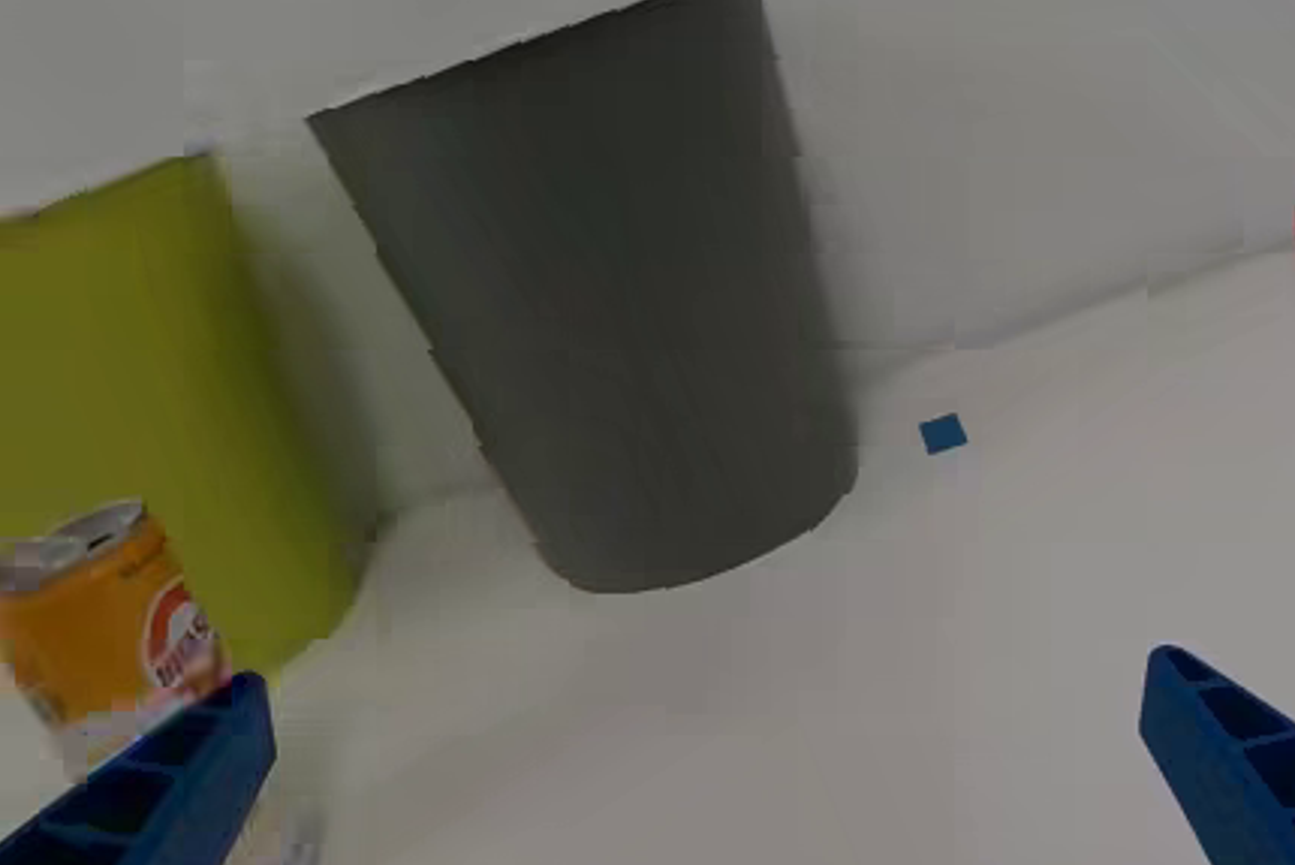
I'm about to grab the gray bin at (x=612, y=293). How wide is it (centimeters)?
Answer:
I'd put it at 16.5 cm.
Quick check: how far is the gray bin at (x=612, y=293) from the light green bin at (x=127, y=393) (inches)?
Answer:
Just about 8.3 in.
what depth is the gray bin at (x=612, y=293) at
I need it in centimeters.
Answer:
44.6 cm, roughly.
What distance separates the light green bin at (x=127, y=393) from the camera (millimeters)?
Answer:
It's 483 mm away.
